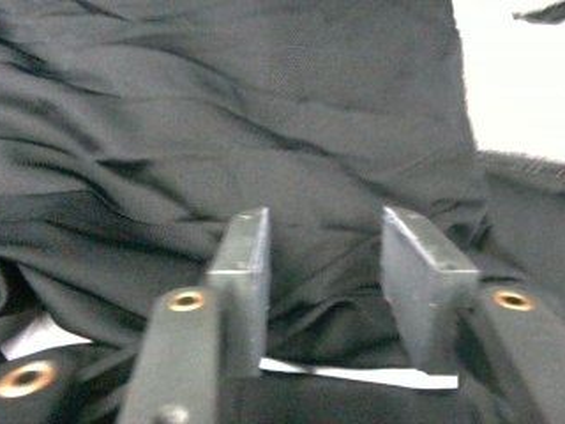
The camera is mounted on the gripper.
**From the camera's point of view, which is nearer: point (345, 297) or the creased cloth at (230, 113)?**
Point (345, 297).

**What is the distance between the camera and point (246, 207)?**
12.2 cm.

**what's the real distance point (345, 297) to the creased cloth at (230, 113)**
7.1 cm.

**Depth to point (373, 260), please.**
11.6 cm.

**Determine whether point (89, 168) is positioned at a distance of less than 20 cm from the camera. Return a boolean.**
True

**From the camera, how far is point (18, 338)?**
10.8 cm.

